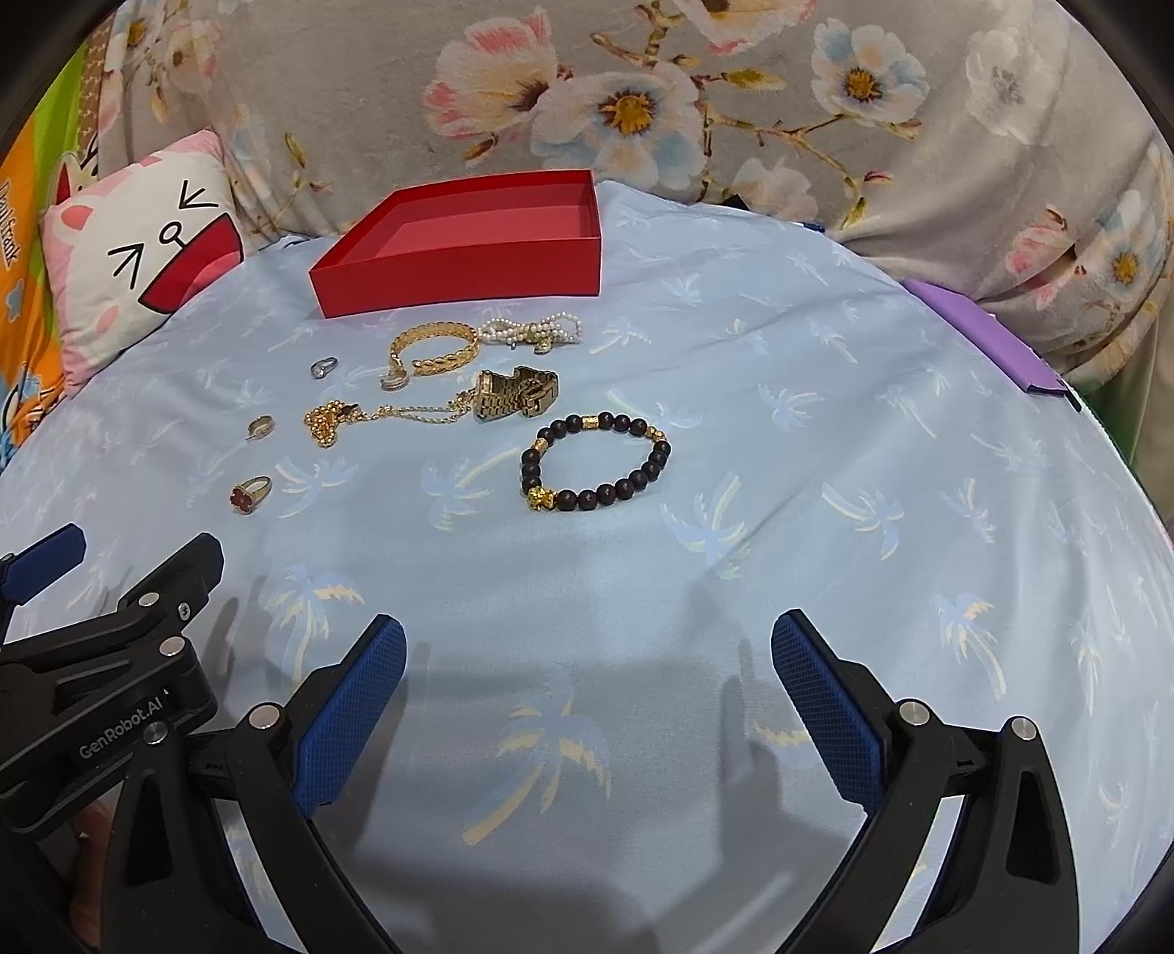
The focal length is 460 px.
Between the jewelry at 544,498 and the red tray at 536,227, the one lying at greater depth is the red tray.
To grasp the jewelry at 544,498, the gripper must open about 6 centimeters.
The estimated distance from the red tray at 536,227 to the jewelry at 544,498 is 38 centimeters.
